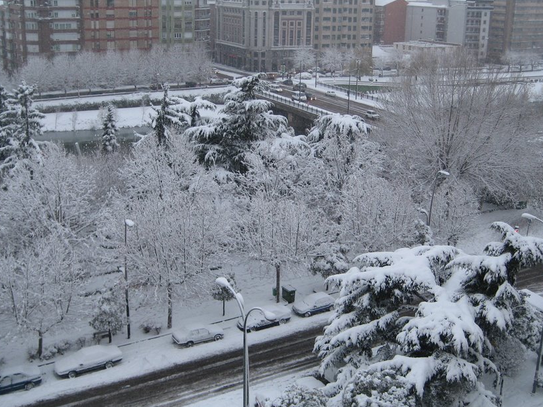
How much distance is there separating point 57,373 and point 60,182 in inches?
504

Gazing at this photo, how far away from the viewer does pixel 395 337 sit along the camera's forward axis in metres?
21.1

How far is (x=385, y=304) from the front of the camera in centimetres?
2160

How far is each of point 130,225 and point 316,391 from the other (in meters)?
11.7

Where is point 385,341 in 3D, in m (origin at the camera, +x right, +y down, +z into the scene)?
(3.88, 4.71, 21.66)

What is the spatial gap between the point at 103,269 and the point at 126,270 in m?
5.59

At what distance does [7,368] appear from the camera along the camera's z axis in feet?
80.4

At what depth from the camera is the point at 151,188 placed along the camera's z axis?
3625 centimetres

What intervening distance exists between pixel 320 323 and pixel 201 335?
5.67 metres

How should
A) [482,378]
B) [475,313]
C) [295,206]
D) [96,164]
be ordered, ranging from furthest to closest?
1. [96,164]
2. [295,206]
3. [482,378]
4. [475,313]

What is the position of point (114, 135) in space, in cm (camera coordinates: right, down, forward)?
(-1279, -557, 5113)

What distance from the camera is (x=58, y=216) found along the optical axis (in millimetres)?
34924

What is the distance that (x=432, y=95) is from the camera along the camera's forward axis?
43.6 meters

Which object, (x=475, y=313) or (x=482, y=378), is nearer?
(x=475, y=313)

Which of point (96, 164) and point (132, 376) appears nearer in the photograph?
point (132, 376)

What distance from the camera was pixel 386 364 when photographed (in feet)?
63.3

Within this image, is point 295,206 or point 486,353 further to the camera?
point 295,206

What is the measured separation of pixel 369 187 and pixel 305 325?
8750mm

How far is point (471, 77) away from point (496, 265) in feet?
88.4

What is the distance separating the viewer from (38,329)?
26148mm

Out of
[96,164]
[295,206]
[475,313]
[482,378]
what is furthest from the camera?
[96,164]

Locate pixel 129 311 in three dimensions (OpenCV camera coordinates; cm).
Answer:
(-681, 517, 3022)

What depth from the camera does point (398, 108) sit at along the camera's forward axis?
46.0 metres
